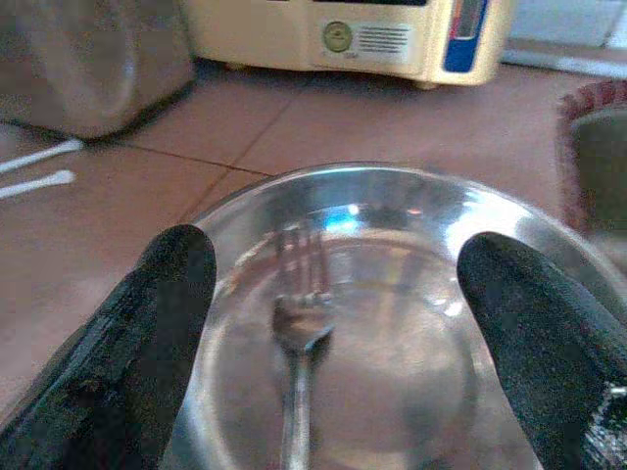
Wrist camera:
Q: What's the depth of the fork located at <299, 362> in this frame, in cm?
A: approx. 14.7 centimetres
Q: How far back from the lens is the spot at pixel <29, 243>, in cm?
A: approx. 19.9 centimetres
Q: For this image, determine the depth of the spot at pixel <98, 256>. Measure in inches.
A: approx. 7.6 inches
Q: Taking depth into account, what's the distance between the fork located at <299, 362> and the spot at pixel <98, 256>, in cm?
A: approx. 11.6 centimetres
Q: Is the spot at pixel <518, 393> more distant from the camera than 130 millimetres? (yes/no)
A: no
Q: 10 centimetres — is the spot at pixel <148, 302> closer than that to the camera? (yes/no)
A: yes
